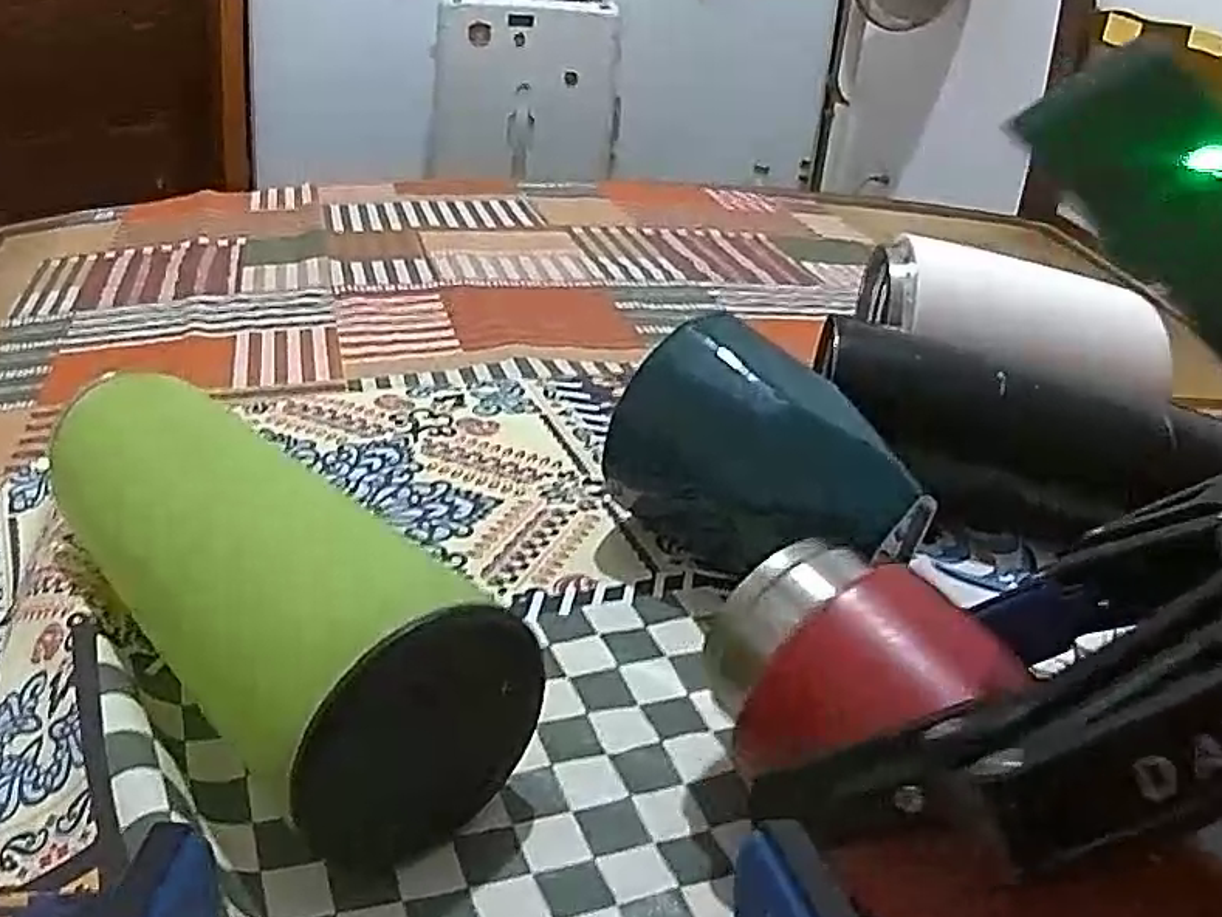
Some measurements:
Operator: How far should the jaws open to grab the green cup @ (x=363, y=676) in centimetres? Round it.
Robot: Approx. 6 cm
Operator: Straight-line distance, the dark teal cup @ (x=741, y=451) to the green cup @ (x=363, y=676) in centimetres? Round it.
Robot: Approx. 14 cm
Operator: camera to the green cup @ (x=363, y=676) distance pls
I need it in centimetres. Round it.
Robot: Approx. 17 cm
